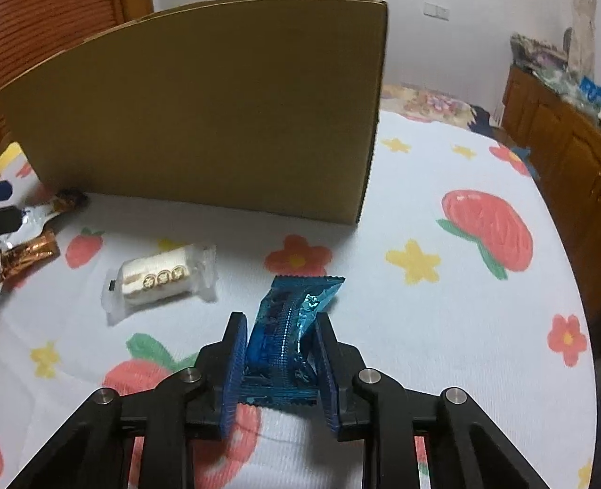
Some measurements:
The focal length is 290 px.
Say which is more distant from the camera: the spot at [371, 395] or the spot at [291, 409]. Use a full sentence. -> Given the spot at [371, 395] and the spot at [291, 409], the farther one from the lens is the spot at [291, 409].
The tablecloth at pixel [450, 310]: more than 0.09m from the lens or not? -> yep
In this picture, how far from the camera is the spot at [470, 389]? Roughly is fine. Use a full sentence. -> From the lens, the spot at [470, 389] is about 0.11m away.
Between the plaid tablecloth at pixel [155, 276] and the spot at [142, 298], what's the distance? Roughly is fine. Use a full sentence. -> No plaid tablecloth in view, so I can't say.
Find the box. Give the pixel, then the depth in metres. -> [215, 112], 0.12m
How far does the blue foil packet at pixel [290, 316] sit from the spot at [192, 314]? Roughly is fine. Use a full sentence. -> The blue foil packet at pixel [290, 316] lies at a distance from the spot at [192, 314] of about 0.05m.
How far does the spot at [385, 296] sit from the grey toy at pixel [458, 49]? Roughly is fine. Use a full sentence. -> I don't see any grey toy in this image.
